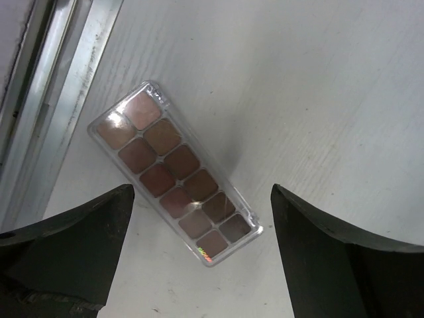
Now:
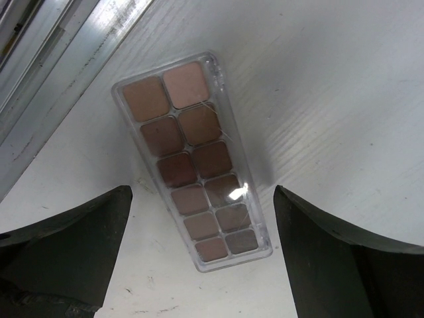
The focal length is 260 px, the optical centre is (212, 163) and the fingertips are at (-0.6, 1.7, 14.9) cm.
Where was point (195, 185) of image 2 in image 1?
[176, 187]
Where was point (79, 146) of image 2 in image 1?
[77, 185]
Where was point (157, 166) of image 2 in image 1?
[140, 181]
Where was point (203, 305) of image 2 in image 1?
[226, 304]
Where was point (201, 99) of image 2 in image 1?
[156, 117]
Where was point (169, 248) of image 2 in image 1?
[177, 255]
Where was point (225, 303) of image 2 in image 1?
[246, 297]
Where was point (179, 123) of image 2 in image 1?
[146, 141]
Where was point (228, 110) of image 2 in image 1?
[180, 118]
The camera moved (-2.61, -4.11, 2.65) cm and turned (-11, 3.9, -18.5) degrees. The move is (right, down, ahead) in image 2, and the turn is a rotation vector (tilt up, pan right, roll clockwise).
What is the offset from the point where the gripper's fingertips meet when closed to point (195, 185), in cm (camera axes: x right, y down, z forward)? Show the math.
Match in image 1: (176, 187)
Lens distortion: small
Corrected for the turn = (176, 187) rotated by (11, -3.9, 18.5) degrees = (160, 122)
Disparity in y = 122 - 185 = -63 px
Pixels from centre = 122 - 163 = -41 px
Depth = (focal length · move down - pixels from centre · move ahead) / disparity = (260 · (-4.11) - (-41) · 2.65) / (-63) = (-1068.6 - (-108.65)) / (-63) = -959.95 / (-63) = 15.2 cm
Right of the camera = (x - centre x) · depth / focal length = (195 - 212) · 15.2 / 260 = -1.0 cm
Down from the camera = (y - centre y) · depth / focal length = (185 - 163) · 15.2 / 260 = 1.3 cm
Offset = (right, down, depth) - fingertips = (-1.0, 1.3, 15.2) - (-0.6, 1.7, 14.9) = (-0.4, -0.4, 0.3) cm
Is that point where the fingertips would close? yes
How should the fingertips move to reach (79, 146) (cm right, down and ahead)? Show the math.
Match in image 1: (77, 185)
Lens distortion: small
Corrected for the turn = (77, 185) rotated by (11, -3.9, 18.5) degrees = (59, 86)
Disparity in y = 86 - 146 = -60 px
Pixels from centre = 86 - 163 = -77 px
Depth = (focal length · move down - pixels from centre · move ahead) / disparity = (260 · (-4.11) - (-77) · 2.65) / (-60) = (-1068.6 - (-204.05)) / (-60) = -864.55 / (-60) = 14.4 cm
Right of the camera = (x - centre x) · depth / focal length = (79 - 212) · 14.4 / 260 = -7.4 cm
Down from the camera = (y - centre y) · depth / focal length = (146 - 163) · 14.4 / 260 = -0.9 cm
Offset = (right, down, depth) - fingertips = (-7.4, -0.9, 14.4) - (-0.6, 1.7, 14.9) = (-6.8, -2.6, -0.5) cm
Is that point where the fingertips would close? no
